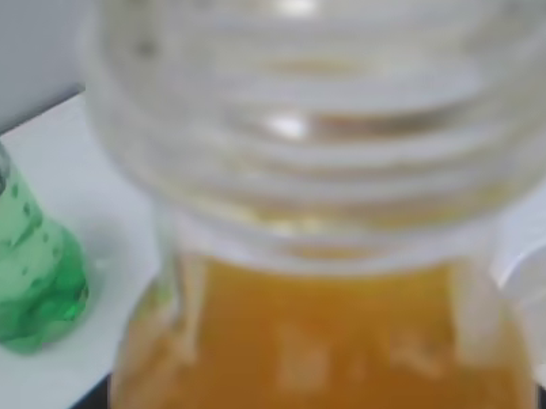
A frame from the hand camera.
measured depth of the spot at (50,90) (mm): 389
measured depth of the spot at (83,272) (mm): 306
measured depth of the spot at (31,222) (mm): 281
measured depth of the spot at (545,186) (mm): 332
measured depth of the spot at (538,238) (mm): 307
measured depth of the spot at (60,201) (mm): 336
